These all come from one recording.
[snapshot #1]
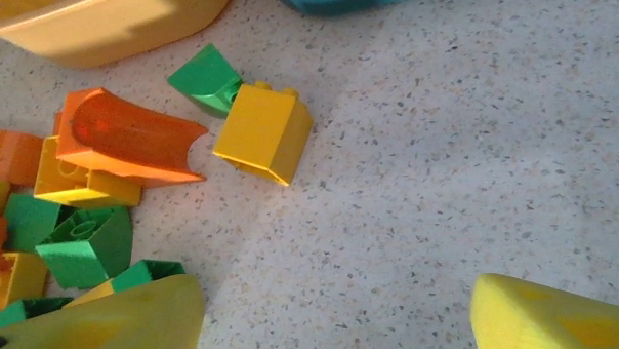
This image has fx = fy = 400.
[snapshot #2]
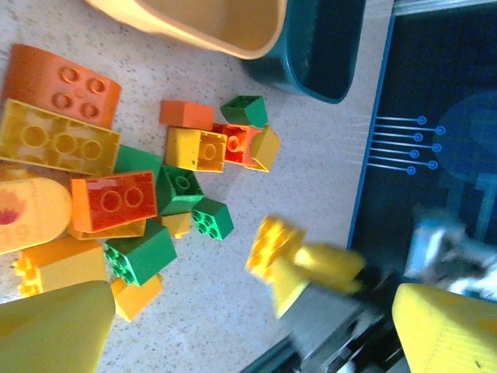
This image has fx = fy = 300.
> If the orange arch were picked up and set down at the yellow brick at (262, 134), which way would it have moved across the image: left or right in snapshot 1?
Right.
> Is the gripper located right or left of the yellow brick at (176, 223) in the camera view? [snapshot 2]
Right.
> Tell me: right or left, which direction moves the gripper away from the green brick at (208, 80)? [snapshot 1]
Right.
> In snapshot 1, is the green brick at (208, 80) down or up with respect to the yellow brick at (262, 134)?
Up.
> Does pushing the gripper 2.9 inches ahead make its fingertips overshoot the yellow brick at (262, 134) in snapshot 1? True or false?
False.
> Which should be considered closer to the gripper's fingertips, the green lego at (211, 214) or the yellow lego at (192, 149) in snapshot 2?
The yellow lego.
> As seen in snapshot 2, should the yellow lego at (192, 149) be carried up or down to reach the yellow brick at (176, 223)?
Down.
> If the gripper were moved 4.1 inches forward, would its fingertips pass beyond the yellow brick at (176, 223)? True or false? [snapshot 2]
False.
